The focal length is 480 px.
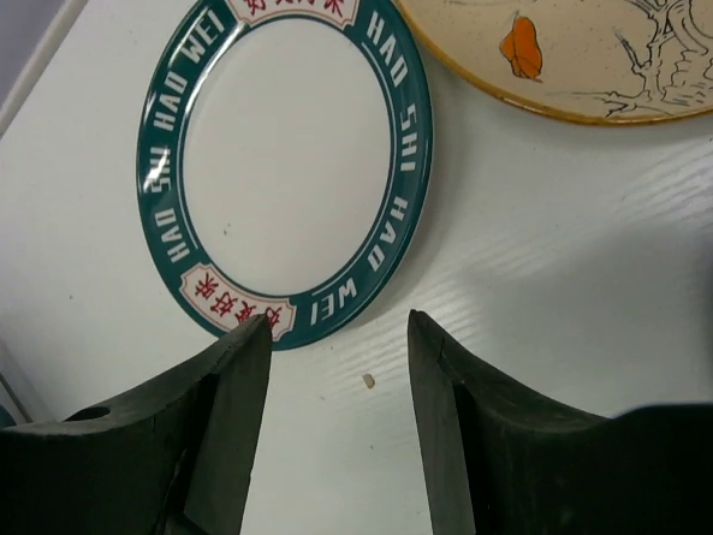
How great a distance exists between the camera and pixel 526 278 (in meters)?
0.197

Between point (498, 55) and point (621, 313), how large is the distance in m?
0.112

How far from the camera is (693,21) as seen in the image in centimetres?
15.9

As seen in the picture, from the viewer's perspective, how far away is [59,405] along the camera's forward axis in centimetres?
39.0

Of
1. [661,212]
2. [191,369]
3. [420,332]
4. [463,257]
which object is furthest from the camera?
[463,257]

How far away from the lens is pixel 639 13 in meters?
0.168

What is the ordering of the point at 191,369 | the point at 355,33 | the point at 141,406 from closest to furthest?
the point at 141,406 → the point at 191,369 → the point at 355,33

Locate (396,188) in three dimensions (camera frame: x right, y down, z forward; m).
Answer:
(0.018, -0.037, 0.220)

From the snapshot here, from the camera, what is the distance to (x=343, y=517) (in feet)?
0.809

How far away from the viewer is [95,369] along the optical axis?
0.362 m

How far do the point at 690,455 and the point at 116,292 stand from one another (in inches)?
14.70

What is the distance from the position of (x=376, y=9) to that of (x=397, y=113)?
0.164ft

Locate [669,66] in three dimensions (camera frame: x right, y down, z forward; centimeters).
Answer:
(10.8, -6.9, 16.2)

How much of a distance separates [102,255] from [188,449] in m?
0.327

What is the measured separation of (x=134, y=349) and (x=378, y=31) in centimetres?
26.5

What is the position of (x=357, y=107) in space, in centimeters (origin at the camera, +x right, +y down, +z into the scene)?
(0.1, -8.0, 23.7)

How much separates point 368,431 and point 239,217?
0.141m

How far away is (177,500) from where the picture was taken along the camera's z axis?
7.2 cm

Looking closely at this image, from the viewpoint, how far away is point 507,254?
201 mm

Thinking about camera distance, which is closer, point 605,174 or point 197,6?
point 605,174

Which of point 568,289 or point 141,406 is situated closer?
point 141,406

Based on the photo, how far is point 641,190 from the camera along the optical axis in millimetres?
175

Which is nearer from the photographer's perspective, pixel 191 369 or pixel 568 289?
pixel 191 369
